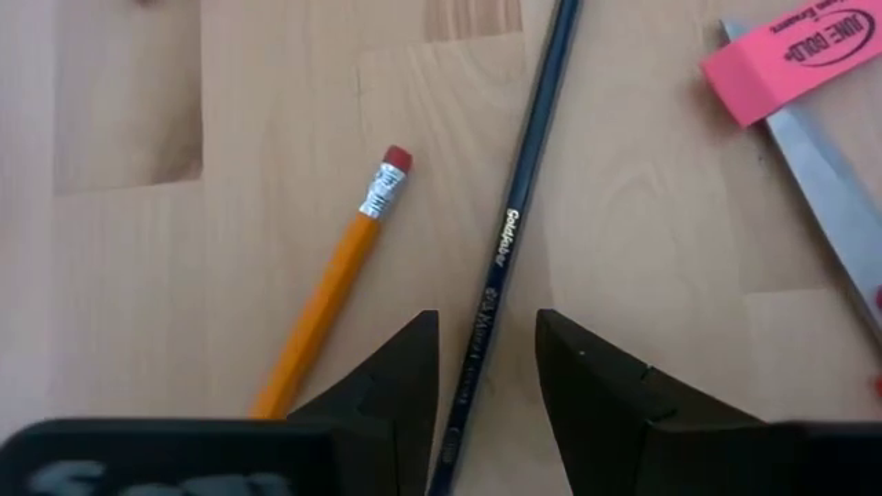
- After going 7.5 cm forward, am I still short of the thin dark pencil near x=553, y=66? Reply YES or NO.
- NO
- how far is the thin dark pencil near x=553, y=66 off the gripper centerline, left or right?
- Roughly 0.7 in to the right.
